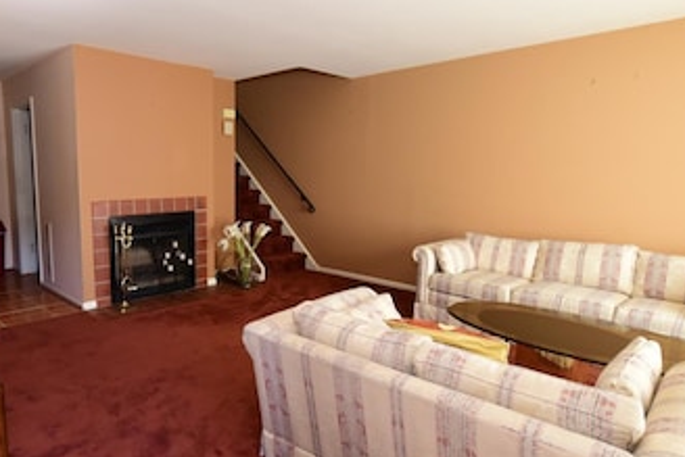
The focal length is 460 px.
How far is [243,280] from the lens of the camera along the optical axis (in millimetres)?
4755

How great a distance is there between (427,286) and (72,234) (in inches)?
123

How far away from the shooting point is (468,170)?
4614 millimetres

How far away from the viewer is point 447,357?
5.00ft

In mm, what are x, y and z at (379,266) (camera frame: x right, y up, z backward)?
(311, -408, -5272)

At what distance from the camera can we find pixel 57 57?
146 inches

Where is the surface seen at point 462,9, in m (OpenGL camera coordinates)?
(0.72, 1.43, -3.22)

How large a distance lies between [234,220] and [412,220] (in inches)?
80.2

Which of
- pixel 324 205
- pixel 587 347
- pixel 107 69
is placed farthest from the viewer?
pixel 324 205

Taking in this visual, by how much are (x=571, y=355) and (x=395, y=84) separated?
10.8 ft

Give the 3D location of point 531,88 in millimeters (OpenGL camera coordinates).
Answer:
(1476, 1167, -4250)

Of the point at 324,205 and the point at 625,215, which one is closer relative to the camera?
the point at 625,215

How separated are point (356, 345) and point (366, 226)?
12.1 feet

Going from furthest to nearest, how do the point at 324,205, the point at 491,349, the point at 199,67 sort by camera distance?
the point at 324,205 > the point at 199,67 > the point at 491,349

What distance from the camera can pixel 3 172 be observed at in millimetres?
4865

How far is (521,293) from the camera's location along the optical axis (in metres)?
3.65

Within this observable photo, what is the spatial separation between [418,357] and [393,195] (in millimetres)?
3612

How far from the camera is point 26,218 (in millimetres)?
4799

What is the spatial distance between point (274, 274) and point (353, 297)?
3.48 m

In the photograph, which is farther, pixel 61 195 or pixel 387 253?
pixel 387 253

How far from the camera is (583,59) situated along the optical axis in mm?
4025

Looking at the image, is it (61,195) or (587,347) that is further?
(61,195)

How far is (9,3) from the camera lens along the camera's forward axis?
2501 millimetres
